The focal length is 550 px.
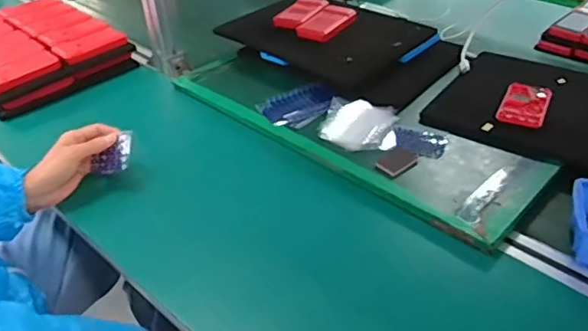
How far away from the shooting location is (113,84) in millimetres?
1041

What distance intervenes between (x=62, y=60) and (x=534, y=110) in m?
0.783

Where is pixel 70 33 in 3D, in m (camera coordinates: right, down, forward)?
(-0.422, -0.250, 1.055)

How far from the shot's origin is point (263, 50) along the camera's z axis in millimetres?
977

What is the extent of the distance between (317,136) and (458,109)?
0.226 m

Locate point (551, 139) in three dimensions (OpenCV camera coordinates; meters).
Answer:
(0.364, -0.036, 0.757)

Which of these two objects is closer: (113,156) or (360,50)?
(113,156)

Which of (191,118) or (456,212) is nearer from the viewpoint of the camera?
(456,212)

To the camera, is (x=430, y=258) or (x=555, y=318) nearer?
(x=555, y=318)

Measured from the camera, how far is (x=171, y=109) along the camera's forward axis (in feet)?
3.291

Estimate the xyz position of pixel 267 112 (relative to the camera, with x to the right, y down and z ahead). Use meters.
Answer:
(-0.040, -0.083, 0.855)

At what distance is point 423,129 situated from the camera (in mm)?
803

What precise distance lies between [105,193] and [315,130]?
0.996ft

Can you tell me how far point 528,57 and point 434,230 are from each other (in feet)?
1.614

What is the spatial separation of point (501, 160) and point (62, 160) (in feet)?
1.902

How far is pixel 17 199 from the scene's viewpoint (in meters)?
0.698

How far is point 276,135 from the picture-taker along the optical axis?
32.02 inches

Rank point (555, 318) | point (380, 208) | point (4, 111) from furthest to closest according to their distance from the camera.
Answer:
point (4, 111) → point (380, 208) → point (555, 318)

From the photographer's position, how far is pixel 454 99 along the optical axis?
0.847 metres

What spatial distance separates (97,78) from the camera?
1025mm

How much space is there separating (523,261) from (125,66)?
78.7 cm

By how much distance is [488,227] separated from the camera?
2.066ft

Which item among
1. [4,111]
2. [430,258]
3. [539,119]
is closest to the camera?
[430,258]
